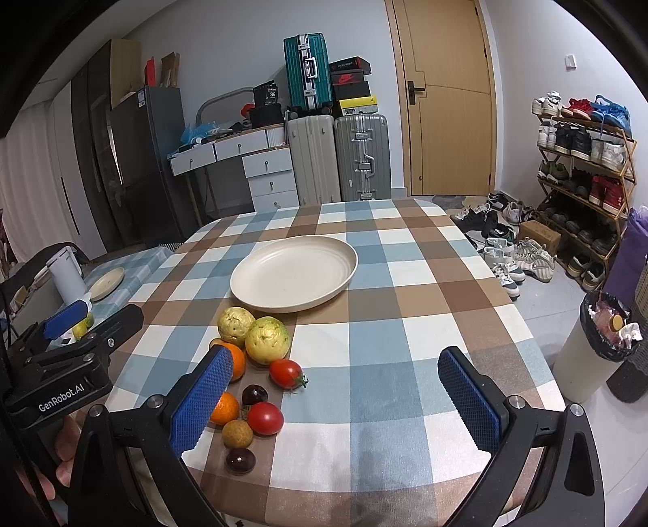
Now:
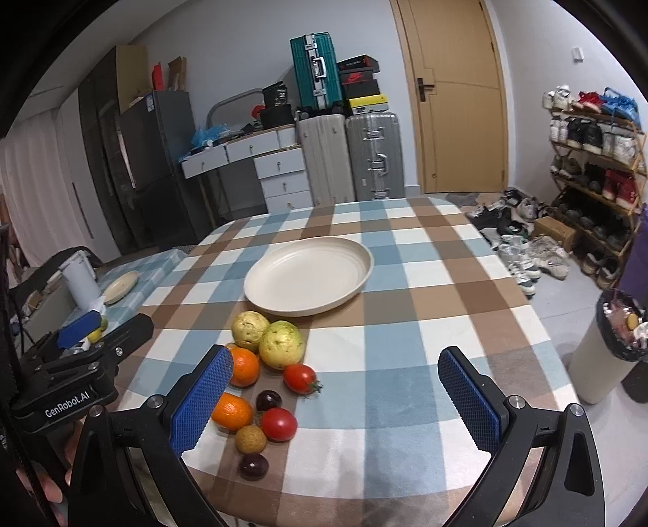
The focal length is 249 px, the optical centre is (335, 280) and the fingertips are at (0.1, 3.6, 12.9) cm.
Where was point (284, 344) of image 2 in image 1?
[269, 339]
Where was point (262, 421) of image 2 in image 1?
[248, 416]
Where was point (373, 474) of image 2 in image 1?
[360, 467]
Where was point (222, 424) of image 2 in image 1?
[211, 419]
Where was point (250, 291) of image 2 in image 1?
[237, 288]
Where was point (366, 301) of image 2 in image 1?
[350, 298]
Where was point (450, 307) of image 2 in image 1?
[435, 306]
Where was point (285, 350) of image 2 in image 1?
[271, 345]
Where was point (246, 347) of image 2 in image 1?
[232, 342]
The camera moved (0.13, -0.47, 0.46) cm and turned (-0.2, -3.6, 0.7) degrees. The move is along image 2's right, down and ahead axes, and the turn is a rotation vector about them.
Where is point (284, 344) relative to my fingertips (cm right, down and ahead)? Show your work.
Match in image 1: (269, 339)
Lens distortion: small
Corrected for the turn = (269, 339) rotated by (0.2, 3.6, -0.7) degrees = (286, 338)
Parallax in y = 338 - 344 = -6 px, too small to triangulate
Estimated depth: about 23.2 cm
Right of the camera: about -5.0 cm
Down from the camera: about 6.2 cm
Offset = (right, down, depth) - fingertips = (-5.0, 6.2, 23.2) - (0.1, 3.6, 12.9) = (-5.1, 2.6, 10.3) cm
Is that point where the fingertips would close? no
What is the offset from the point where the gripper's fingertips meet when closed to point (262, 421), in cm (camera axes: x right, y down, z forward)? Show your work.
Match in image 1: (248, 416)
Lens distortion: too large to triangulate
Estimated depth: about 18.0 cm
Right of the camera: about -6.2 cm
Down from the camera: about 12.0 cm
Offset = (right, down, depth) - fingertips = (-6.2, 12.0, 18.0) - (0.1, 3.6, 12.9) = (-6.3, 8.4, 5.1) cm
Is that point where the fingertips would close? no
